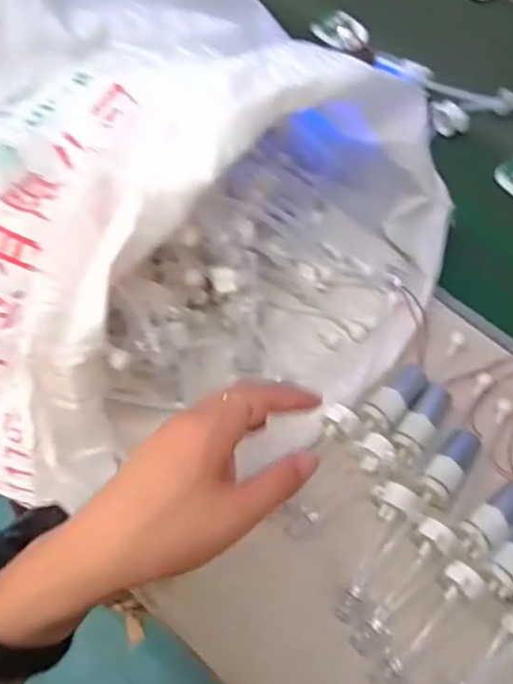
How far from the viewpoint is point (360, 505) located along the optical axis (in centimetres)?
42.6

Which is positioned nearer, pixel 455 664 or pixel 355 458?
pixel 455 664

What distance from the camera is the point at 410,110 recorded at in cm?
46.8

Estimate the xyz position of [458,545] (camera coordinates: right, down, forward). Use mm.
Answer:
(143, 144, 402)

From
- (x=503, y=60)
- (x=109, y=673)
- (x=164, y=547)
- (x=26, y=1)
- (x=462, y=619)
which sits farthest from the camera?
(x=109, y=673)

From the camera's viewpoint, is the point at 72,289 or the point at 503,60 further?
the point at 503,60

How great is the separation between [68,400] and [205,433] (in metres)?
0.116

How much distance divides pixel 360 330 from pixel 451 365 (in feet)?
0.264

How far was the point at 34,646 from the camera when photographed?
0.995 ft

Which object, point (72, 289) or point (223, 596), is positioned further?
point (223, 596)

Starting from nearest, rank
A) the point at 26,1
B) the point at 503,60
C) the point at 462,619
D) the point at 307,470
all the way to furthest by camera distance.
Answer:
the point at 307,470 → the point at 462,619 → the point at 26,1 → the point at 503,60

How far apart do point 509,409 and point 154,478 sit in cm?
28.9

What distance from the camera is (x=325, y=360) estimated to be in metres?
0.496

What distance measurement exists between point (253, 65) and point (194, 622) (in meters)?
0.366

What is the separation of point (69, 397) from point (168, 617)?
0.531 feet

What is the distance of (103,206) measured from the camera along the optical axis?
1.230 feet

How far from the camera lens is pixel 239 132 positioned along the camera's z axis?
0.370 m

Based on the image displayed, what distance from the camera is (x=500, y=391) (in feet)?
1.497

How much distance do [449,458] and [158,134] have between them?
0.957 feet

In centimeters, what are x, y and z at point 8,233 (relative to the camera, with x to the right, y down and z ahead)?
(-14.2, -6.2, 39.1)

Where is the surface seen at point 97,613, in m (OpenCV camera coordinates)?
(-0.277, 0.489, 1.107)

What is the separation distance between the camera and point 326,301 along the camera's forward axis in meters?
0.516

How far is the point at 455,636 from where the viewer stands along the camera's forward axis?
0.376 metres
